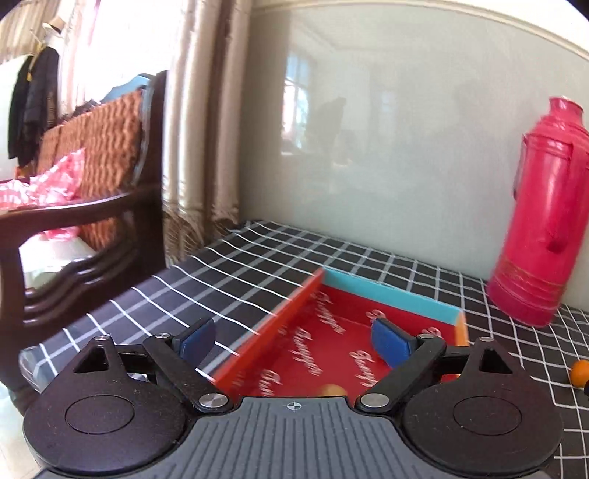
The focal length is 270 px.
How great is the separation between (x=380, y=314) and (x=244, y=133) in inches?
20.37

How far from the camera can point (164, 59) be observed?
74.3 centimetres

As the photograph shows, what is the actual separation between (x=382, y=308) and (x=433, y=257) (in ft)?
0.906

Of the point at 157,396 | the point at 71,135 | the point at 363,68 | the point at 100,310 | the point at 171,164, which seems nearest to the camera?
the point at 157,396

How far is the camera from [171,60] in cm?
45.9

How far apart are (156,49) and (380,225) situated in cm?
105.4

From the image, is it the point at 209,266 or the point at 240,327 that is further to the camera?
the point at 209,266

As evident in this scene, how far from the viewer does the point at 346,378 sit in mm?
230

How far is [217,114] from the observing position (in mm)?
509

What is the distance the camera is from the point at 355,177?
0.521 meters

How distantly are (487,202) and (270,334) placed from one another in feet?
1.483

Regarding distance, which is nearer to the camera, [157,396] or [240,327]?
[157,396]

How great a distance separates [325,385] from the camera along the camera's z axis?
22.2 centimetres

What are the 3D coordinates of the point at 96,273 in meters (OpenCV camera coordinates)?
(-0.475, 0.046, 0.538)

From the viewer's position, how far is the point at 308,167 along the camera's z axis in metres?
0.560

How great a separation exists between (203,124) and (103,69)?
3.832ft

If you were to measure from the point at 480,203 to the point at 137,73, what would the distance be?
3.342 ft

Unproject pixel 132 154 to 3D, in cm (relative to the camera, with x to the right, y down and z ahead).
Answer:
(-41.9, -26.0, 59.0)

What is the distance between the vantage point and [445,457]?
0.037 metres

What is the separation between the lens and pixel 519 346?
0.263 m

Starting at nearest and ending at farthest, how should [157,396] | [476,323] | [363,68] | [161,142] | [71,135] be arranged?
[157,396] → [476,323] → [363,68] → [161,142] → [71,135]

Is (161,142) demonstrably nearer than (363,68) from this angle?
No

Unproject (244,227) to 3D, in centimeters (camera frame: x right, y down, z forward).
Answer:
(-10.1, -5.4, 55.4)
